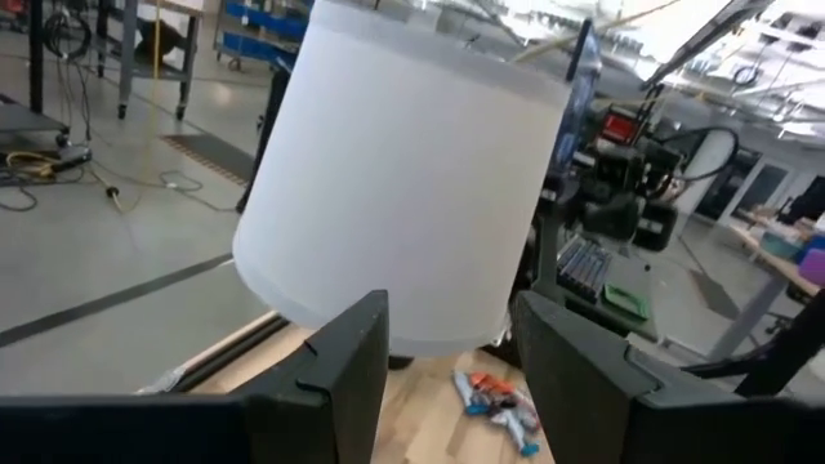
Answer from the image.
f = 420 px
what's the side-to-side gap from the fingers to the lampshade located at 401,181 Left: 2.0 cm.
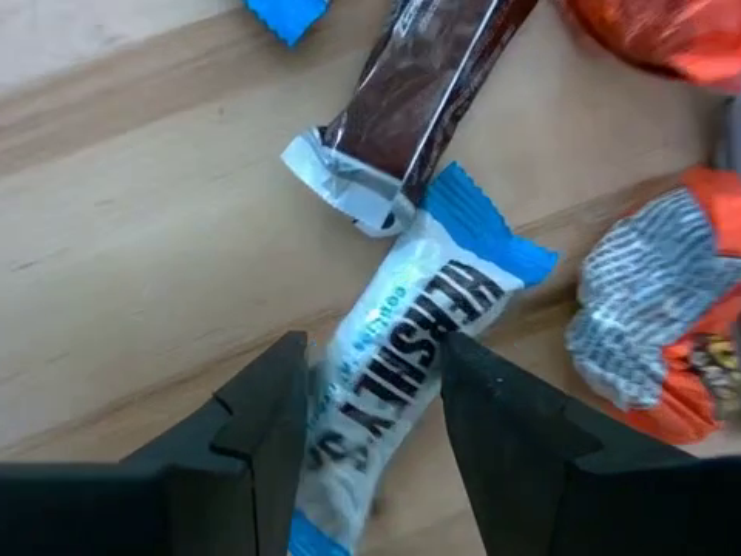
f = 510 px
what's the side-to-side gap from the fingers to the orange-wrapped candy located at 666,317 Right: 5.8 cm.
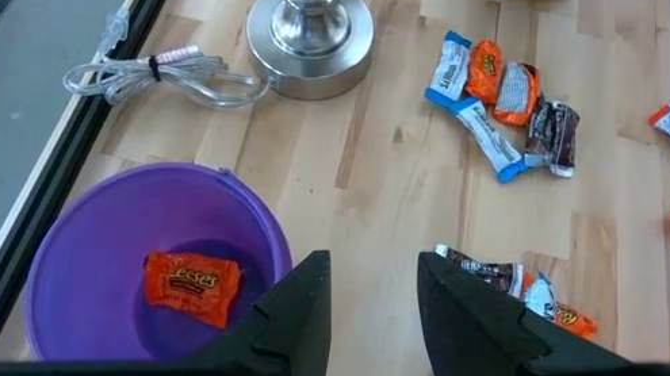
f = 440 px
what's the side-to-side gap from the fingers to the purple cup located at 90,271 Left: 17.9 cm.
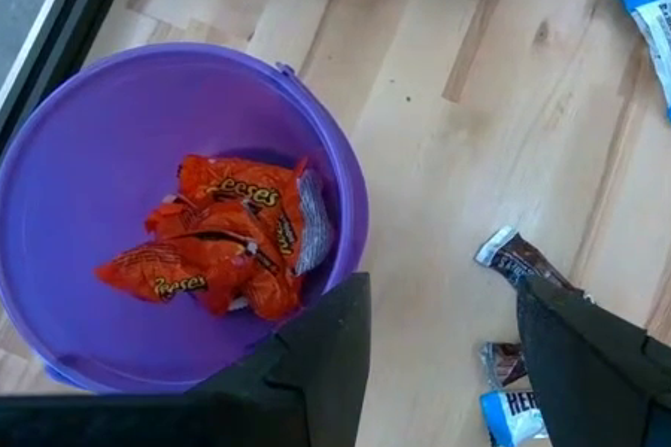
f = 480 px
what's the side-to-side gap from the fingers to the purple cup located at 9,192 Left: 17.1 cm.
